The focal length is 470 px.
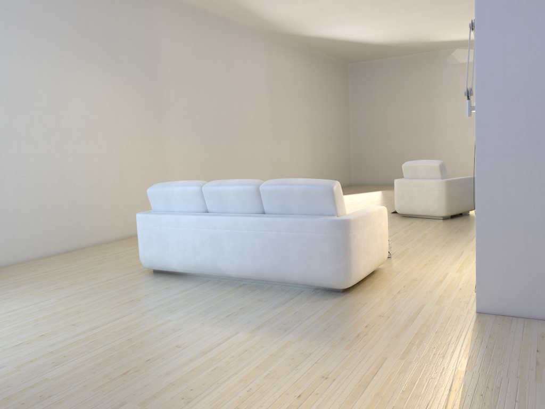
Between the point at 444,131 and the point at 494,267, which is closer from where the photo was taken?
the point at 494,267

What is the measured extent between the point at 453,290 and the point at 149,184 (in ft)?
15.6

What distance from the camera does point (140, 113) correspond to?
675 cm

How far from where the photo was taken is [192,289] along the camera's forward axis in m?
3.82

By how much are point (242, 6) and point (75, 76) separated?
346cm

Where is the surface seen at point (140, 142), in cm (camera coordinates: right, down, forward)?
(-189, -88, 675)

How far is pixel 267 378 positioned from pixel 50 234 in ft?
13.8

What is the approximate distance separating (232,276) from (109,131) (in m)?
3.37

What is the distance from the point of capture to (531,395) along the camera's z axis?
77.7 inches

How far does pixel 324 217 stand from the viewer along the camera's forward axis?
3.47 m

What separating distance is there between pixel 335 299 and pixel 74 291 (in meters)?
2.18

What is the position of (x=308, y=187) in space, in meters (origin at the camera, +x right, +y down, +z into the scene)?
(0.27, -0.13, 3.53)

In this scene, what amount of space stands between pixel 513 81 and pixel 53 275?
4.20 m

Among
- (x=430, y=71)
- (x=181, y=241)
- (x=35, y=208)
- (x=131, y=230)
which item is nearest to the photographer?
(x=181, y=241)

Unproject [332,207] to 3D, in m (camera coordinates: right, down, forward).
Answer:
(0.45, 0.02, 3.49)

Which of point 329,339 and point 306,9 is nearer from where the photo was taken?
point 329,339

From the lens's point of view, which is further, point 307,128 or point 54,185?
point 307,128

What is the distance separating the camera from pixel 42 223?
5445 mm

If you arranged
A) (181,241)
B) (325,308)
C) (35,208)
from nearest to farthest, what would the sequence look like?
(325,308) < (181,241) < (35,208)

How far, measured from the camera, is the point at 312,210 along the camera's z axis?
359 centimetres

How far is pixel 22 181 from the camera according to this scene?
523cm

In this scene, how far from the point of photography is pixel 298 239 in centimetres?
354

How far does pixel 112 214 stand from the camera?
20.8 ft
